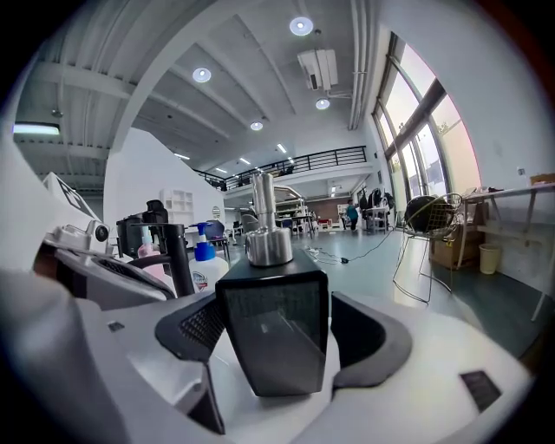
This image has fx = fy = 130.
Along the camera's viewing axis, the spot at pixel (381, 202) is 11.3 feet out.
Along the camera's viewing axis, the spot at pixel (336, 170) is 16.4 feet out.
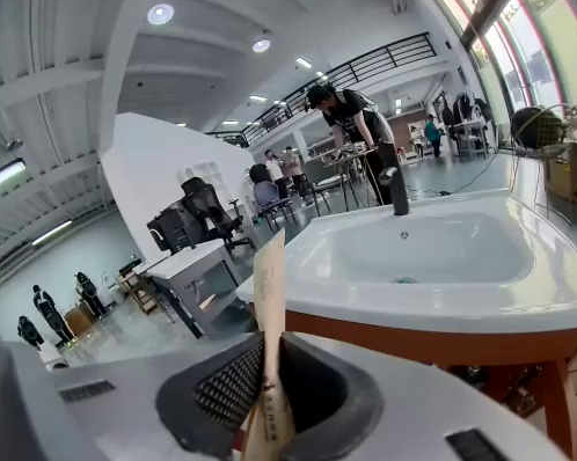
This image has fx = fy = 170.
Along the camera's viewing axis, the spot at pixel (223, 110) is 23.1 feet out.
Along the camera's viewing axis, the spot at pixel (207, 238) is 7.0 feet out.
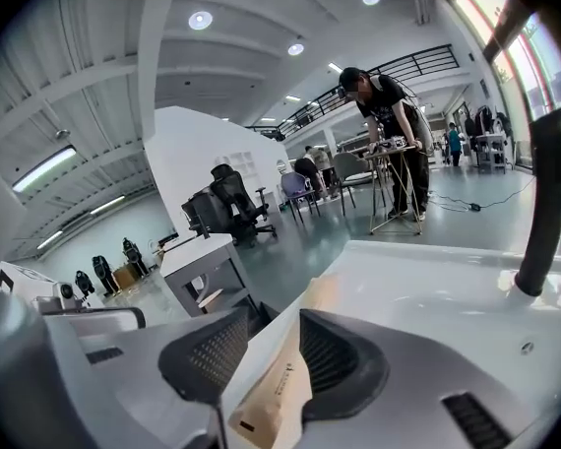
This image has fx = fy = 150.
Along the camera's viewing axis, the spot at pixel (361, 162) is 4.6 feet out.
Along the camera's viewing axis, the spot at pixel (310, 274) is 3.4 feet out.
